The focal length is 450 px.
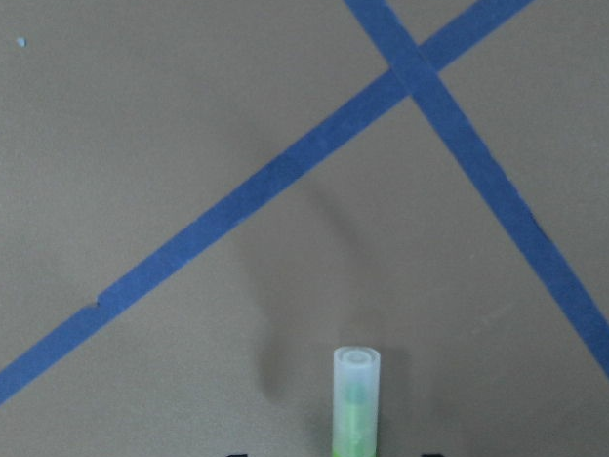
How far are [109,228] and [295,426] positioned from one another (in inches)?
3.89

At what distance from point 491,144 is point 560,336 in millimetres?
71

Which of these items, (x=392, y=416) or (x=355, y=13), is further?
(x=392, y=416)

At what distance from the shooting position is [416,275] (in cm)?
15.4

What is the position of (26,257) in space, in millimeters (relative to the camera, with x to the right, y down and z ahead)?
(-99, 10, 161)

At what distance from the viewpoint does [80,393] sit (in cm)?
17.2

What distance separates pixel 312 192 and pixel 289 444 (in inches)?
3.80

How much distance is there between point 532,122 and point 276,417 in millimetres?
135

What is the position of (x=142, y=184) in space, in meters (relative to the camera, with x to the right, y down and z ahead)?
(-0.055, -0.015, 0.153)

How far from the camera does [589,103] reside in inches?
5.49

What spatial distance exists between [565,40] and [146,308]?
6.38 inches

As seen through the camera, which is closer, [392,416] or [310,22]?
[310,22]

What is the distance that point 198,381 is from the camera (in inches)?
6.61

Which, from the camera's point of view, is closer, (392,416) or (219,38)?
(219,38)

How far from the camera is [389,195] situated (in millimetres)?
149

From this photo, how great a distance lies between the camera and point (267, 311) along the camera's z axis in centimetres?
16.0

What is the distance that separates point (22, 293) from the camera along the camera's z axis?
164mm

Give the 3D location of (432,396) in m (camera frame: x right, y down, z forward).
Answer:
(0.046, 0.061, 0.164)

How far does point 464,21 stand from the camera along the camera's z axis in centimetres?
13.6

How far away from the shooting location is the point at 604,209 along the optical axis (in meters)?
0.146

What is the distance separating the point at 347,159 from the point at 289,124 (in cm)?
2.2
